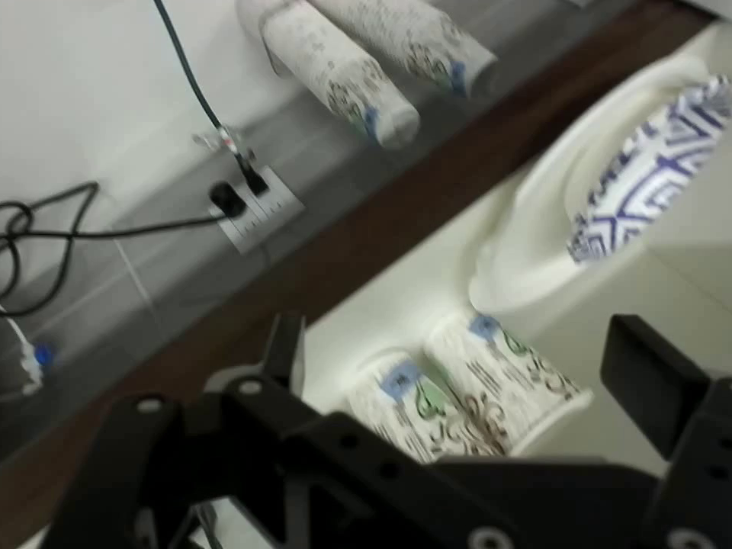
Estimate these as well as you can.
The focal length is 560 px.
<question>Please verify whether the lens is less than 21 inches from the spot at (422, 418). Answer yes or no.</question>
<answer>yes</answer>
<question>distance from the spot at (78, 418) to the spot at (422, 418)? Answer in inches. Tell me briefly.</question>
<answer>The straight-line distance between the spot at (78, 418) and the spot at (422, 418) is 8.8 inches.</answer>
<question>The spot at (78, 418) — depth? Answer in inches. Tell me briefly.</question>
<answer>The spot at (78, 418) is at a depth of 13.5 inches.</answer>
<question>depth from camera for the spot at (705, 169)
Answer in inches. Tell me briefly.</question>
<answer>The spot at (705, 169) lies at roughly 18.9 inches from the camera.</answer>
